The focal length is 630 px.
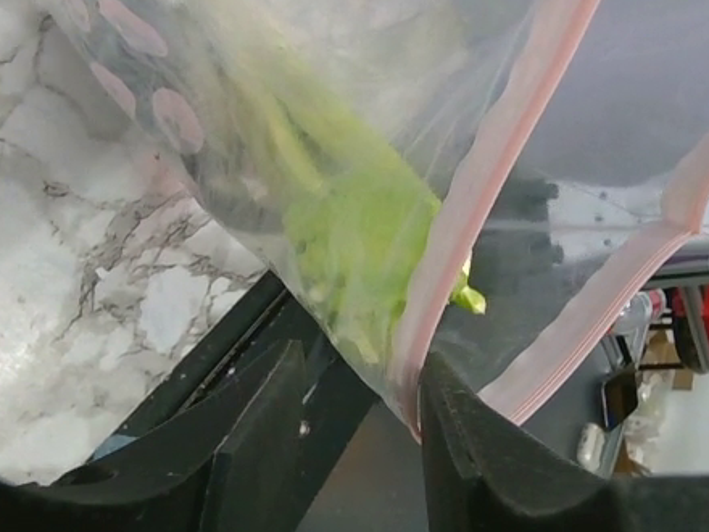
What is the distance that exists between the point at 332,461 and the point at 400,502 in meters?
0.095

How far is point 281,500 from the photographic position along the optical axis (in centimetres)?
11.4

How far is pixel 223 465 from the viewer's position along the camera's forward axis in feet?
0.260

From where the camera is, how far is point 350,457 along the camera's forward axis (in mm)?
496

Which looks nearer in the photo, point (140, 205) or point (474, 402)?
point (474, 402)

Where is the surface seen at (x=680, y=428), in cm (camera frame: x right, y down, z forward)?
(135.6, 67.2, 252.7)

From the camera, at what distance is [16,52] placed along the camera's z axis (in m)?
0.340

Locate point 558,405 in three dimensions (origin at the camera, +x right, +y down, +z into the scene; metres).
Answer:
(0.257, 0.176, 0.780)

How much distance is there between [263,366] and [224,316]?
1.005 feet

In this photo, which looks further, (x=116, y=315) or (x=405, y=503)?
(x=405, y=503)

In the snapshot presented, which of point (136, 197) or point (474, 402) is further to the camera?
point (136, 197)

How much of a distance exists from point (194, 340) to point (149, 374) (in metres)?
0.037

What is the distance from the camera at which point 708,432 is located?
8.005 ft

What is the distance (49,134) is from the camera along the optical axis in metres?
0.348

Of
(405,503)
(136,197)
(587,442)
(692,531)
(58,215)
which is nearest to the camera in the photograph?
(692,531)

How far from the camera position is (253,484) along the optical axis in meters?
0.089

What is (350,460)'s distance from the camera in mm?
496

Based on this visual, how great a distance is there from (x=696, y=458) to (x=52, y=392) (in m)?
2.629

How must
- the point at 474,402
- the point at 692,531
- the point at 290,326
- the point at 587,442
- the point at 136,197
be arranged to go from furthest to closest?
1. the point at 587,442
2. the point at 290,326
3. the point at 136,197
4. the point at 474,402
5. the point at 692,531

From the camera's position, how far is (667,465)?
95.57 inches

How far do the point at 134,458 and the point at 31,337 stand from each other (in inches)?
11.24

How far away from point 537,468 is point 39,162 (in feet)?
1.103

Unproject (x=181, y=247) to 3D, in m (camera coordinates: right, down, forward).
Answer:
(-0.109, -0.011, 0.403)
